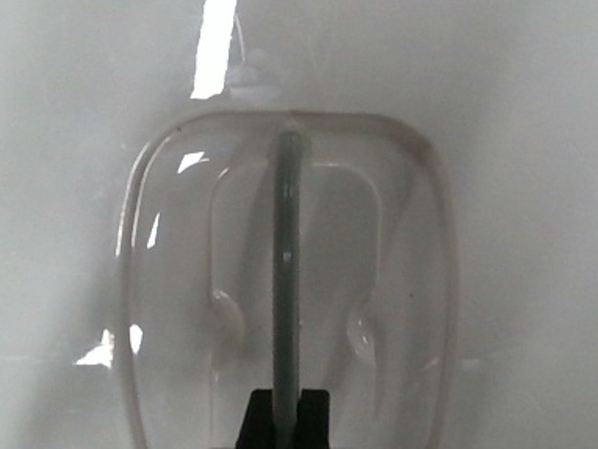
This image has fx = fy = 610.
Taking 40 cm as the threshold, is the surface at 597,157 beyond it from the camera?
no
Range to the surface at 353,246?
19.1 cm
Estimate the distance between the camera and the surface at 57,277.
18.1 cm
